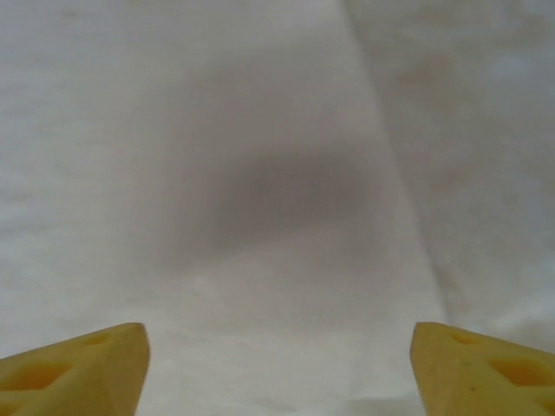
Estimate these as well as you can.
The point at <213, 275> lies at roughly 15.6 cm from the camera.
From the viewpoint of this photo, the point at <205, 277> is 15.6 cm away.
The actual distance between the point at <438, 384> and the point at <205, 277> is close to 10.4 cm.
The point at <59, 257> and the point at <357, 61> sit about 16.7 cm from each other.
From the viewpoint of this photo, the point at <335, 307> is 15.3 cm away.
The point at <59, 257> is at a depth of 15.9 cm.
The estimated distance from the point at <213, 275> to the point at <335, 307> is 5.7 cm.
